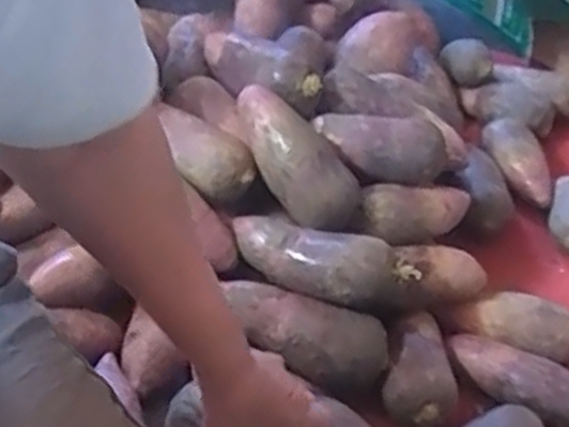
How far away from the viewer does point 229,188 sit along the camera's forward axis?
820 mm

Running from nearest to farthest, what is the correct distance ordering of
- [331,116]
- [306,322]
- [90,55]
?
[90,55], [306,322], [331,116]

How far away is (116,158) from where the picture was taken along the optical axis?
468 millimetres

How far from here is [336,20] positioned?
111.7 cm

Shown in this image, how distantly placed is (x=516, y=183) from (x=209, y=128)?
425 millimetres

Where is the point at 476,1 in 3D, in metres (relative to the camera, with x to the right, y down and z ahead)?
(0.307, -0.338, 1.345)

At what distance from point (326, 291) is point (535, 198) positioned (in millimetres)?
385

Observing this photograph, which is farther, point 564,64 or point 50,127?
point 564,64

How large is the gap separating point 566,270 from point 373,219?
305mm

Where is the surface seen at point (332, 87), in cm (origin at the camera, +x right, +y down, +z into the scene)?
(5.0, -13.2, 88.4)

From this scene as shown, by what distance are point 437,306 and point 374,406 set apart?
0.445 ft

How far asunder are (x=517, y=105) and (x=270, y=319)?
0.528 meters

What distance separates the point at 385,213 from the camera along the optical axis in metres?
0.826

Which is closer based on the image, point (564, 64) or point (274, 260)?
point (274, 260)

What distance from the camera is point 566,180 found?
102.0 cm

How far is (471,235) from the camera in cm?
94.3

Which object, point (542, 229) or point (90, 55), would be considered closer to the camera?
point (90, 55)

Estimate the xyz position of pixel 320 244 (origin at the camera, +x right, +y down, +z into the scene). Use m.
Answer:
(0.034, 0.029, 0.782)

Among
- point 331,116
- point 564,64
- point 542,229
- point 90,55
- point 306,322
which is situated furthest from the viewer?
point 564,64

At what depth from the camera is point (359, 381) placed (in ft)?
2.592

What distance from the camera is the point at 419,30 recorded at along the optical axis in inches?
47.37

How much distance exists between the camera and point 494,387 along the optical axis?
0.827 meters

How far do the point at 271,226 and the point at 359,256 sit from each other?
0.299 feet
